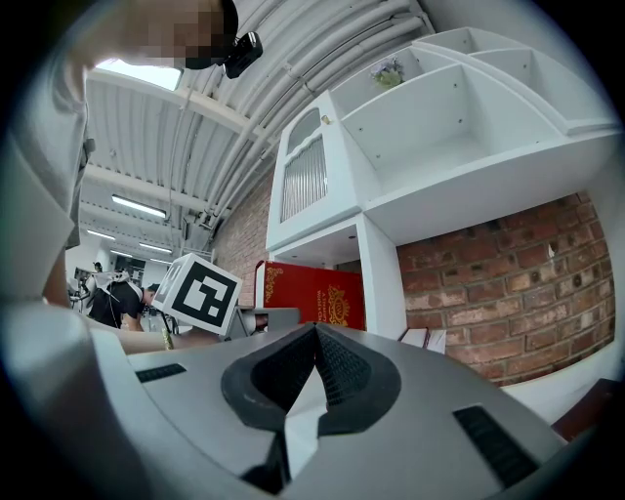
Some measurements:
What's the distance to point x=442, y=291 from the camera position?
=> 13.1 inches
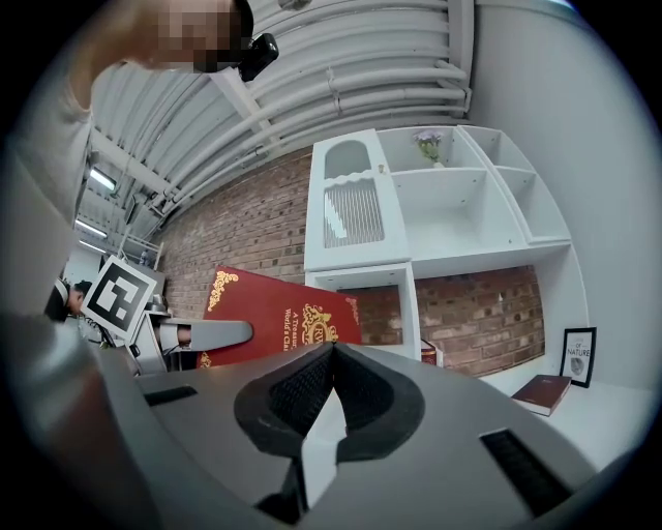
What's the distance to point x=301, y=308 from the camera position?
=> 8.9 inches
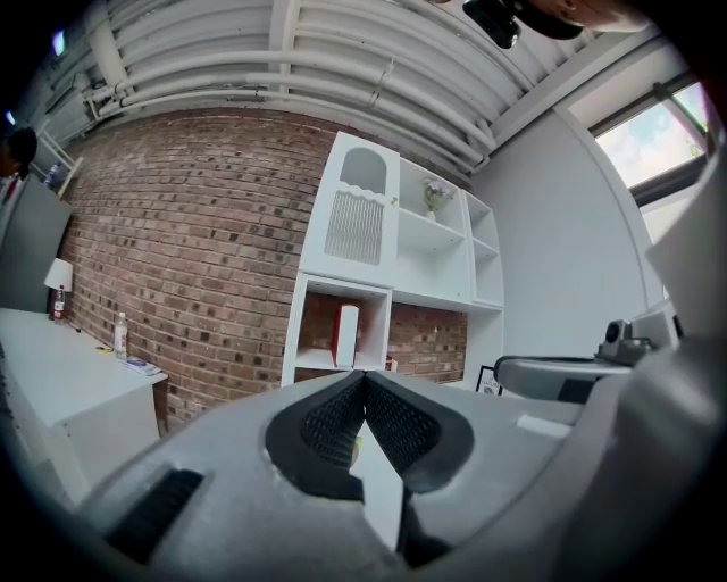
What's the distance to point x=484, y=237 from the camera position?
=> 36.6 inches
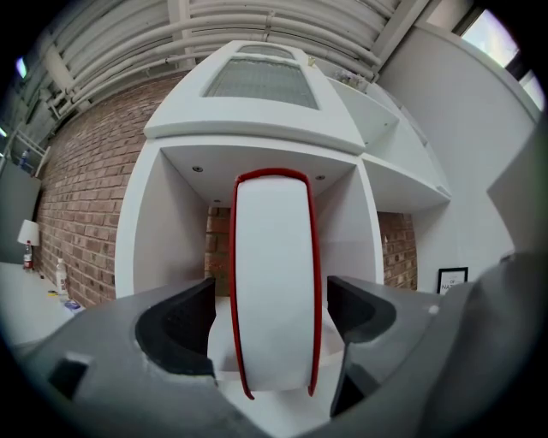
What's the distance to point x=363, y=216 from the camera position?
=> 5.8 inches
